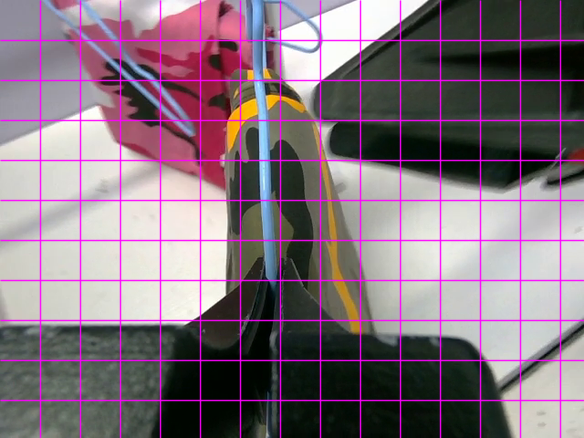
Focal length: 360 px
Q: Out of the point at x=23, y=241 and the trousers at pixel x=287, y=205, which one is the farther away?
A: The point at x=23, y=241
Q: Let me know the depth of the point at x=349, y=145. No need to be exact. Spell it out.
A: Sixteen centimetres
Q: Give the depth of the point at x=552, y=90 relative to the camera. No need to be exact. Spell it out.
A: Ten centimetres
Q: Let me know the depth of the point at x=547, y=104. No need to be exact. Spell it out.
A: Ten centimetres
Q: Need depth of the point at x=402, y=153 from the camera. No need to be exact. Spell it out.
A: Sixteen centimetres
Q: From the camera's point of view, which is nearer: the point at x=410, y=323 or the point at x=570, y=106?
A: The point at x=570, y=106
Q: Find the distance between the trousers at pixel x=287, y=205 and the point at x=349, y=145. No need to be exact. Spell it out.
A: Eight centimetres
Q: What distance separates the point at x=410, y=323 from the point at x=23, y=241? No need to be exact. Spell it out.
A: Fifty-seven centimetres
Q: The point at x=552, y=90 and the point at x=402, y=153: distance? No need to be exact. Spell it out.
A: Seven centimetres
